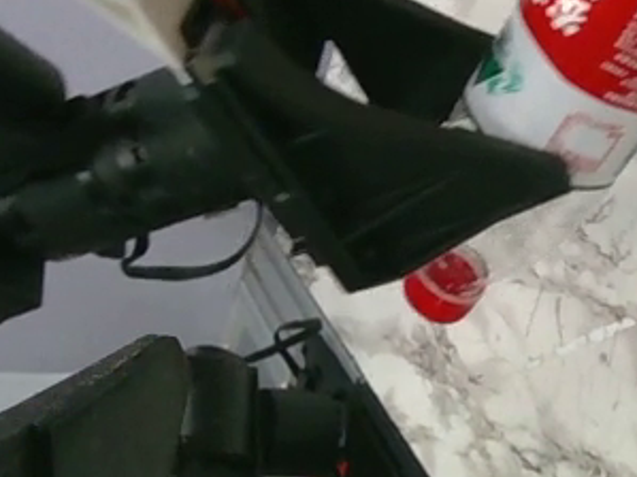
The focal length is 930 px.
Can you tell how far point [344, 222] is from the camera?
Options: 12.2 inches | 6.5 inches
12.2 inches
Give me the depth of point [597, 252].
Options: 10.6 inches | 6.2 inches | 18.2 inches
18.2 inches
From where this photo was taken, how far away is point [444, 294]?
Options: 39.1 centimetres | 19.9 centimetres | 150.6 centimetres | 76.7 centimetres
39.1 centimetres
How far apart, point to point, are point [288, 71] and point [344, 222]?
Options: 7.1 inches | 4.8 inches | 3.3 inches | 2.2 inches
2.2 inches
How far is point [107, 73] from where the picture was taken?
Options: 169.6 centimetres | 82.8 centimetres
82.8 centimetres
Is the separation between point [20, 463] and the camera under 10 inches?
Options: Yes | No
Yes
